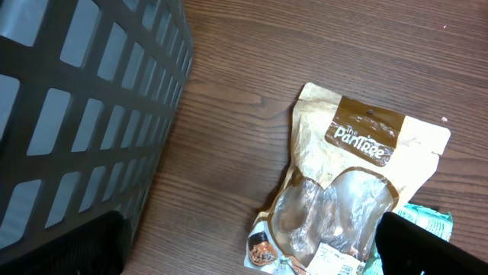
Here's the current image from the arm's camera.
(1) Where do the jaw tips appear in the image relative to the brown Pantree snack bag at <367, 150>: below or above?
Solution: below
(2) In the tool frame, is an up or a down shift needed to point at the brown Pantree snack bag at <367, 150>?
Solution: down
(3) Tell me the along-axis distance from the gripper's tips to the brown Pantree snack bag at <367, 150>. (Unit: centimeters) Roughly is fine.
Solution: 16
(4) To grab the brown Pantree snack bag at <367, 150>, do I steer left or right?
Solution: right
